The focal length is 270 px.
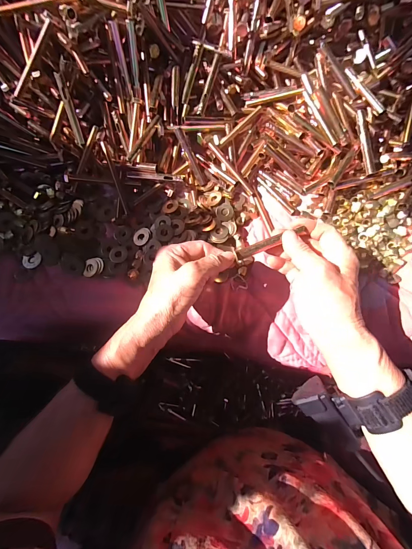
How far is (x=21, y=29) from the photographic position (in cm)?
33.1

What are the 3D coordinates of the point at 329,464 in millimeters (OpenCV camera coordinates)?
(149, 230, 328)

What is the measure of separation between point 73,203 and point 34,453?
11.87 inches

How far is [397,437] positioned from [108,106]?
522mm

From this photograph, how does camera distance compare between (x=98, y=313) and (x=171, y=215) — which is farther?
(x=171, y=215)

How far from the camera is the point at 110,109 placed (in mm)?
390

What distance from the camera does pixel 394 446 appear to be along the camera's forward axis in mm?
255

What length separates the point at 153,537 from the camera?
0.234m

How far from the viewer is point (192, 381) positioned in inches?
26.09

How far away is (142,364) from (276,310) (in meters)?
0.183

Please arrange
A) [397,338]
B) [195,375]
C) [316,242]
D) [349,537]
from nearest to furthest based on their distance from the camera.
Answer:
[349,537] → [316,242] → [397,338] → [195,375]

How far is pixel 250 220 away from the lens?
398mm

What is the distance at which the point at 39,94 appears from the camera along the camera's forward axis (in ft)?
1.210

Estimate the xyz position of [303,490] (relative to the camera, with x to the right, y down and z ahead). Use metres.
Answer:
(0.096, 0.214, 0.268)

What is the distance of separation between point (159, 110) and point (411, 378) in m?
0.453

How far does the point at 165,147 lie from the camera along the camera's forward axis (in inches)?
16.13

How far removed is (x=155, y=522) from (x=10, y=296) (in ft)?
0.995

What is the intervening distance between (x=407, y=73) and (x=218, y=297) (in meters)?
0.407

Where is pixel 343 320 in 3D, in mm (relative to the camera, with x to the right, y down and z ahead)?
(130, 44, 256)

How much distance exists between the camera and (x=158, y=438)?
14.60 inches

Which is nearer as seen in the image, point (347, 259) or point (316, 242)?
point (347, 259)

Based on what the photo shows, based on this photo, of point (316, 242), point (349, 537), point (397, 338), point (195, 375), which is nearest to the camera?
point (349, 537)

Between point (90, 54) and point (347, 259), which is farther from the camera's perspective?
point (90, 54)
